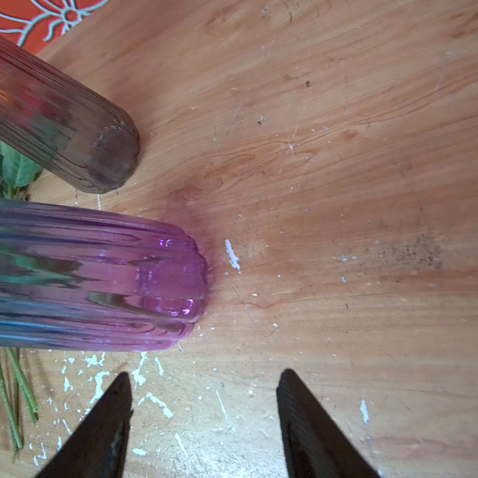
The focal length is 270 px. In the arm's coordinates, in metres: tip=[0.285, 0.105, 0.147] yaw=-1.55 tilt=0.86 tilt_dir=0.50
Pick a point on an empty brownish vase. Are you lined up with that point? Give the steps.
Empty brownish vase: pixel (41, 115)
Going straight down, the gripper lands at: (285, 342)
Offset right in the image ≈ -0.170 m
Offset up in the image ≈ 0.177 m
Image right, in the arm's axes = (cos(yaw), sin(yaw)) = (cos(-1.55), sin(-1.55)) = (0.021, -1.000)
Image up, in the arm's axes = (-sin(yaw), cos(yaw)) = (1.000, 0.021)
Move = offset right × image right + offset up × image up = -0.170 × (0.021, -1.000) + 0.177 × (1.000, 0.021) = (0.173, 0.174) m
Goal = tip + move = (0.285, 0.105) + (0.173, 0.174) = (0.458, 0.279) m
Length of the move = √(0.173² + 0.174²) = 0.245 m
Lined up (within 0.02 m)? 0.245 ≥ 0.02, so no
